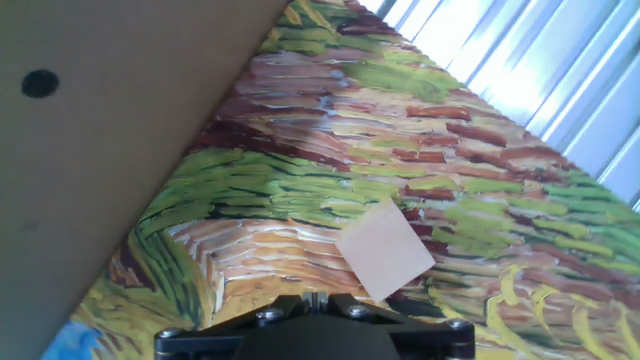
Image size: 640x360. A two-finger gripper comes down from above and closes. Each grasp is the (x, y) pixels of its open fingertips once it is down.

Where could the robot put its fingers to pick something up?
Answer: [[344, 271], [421, 219]]

